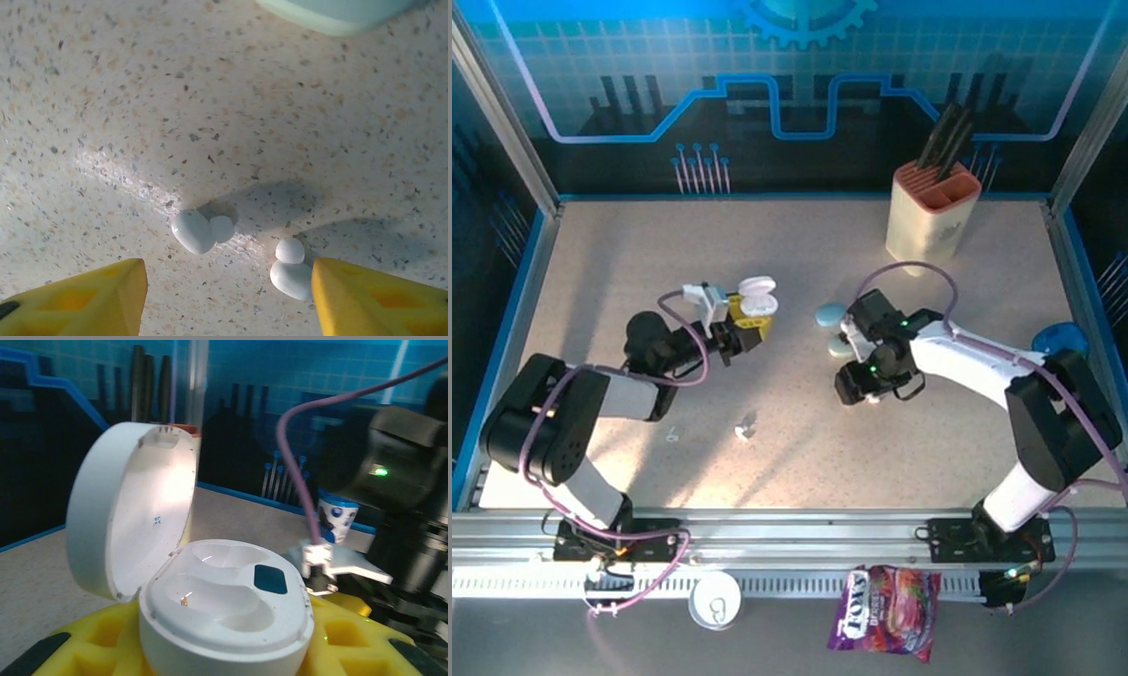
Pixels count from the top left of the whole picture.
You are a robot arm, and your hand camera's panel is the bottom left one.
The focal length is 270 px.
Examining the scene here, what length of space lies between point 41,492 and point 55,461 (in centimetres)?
6.2

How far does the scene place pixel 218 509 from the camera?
2.240 feet

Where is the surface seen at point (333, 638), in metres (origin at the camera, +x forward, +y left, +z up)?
(0.067, -0.027, -0.033)

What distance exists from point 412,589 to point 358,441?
128 mm

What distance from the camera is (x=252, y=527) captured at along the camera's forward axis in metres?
0.60

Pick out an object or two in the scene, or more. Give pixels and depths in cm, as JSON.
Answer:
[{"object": "white charging case", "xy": [224, 606], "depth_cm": 5.7}]

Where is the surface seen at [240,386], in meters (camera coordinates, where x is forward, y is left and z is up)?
(0.752, -0.046, 0.335)

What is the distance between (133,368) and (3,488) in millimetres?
289

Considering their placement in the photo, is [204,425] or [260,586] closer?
[260,586]

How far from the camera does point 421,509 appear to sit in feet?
0.68

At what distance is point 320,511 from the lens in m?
0.56

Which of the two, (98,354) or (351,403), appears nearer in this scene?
(98,354)

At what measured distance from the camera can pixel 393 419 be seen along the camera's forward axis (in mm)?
177

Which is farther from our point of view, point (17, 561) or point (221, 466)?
point (221, 466)

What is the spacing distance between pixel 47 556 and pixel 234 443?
561 mm

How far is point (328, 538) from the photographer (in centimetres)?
56.4

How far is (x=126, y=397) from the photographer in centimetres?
61.2

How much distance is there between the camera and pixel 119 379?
1.913 feet
